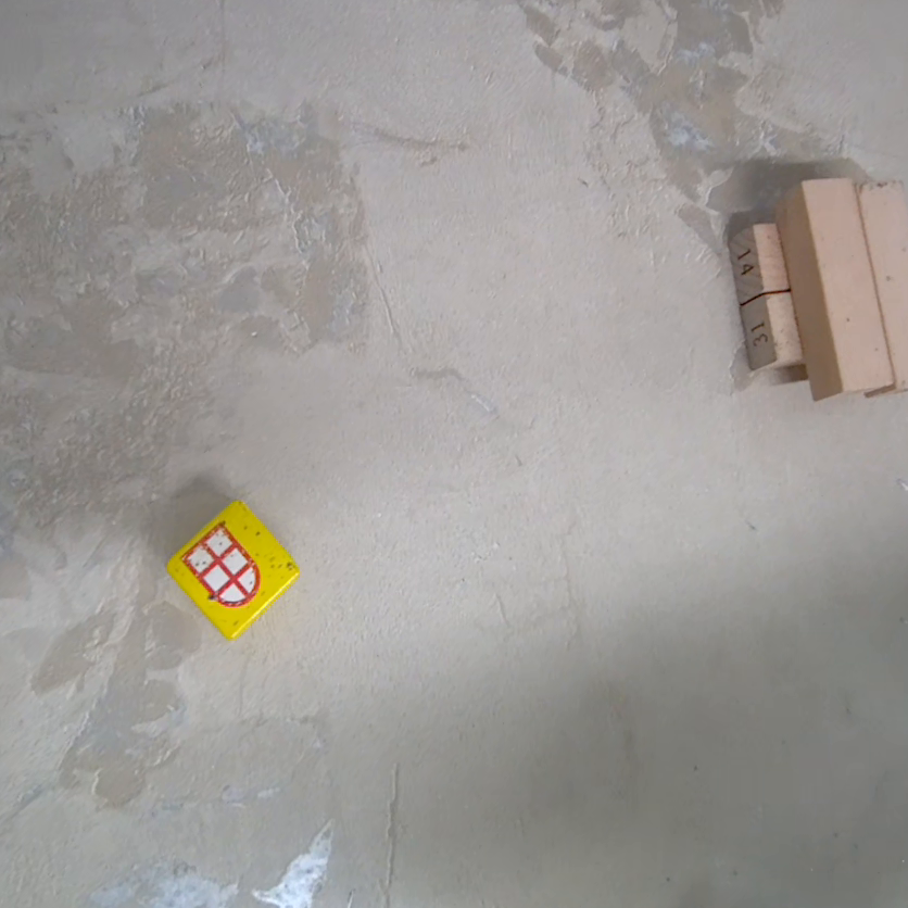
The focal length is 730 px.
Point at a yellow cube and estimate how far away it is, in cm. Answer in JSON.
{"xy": [230, 567], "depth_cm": 21.5}
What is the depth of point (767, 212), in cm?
30.2
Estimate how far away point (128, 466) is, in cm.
22.9
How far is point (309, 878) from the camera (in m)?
0.233
